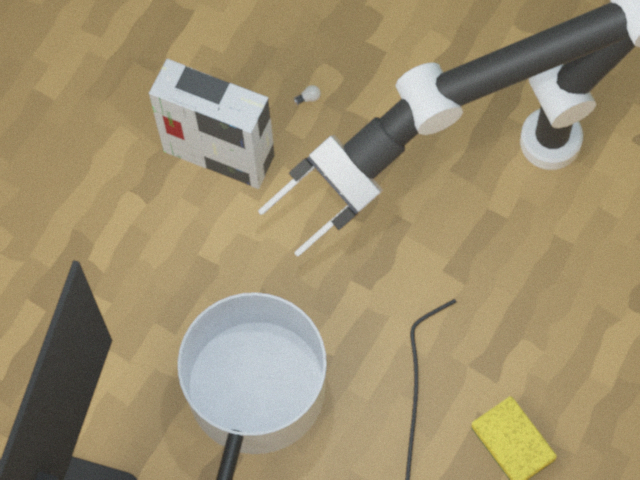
the box at (213,123) depth: 253cm
the pot at (253,375) z distance from camera: 259cm
dist the point at (177,77) to the box at (213,123): 8cm
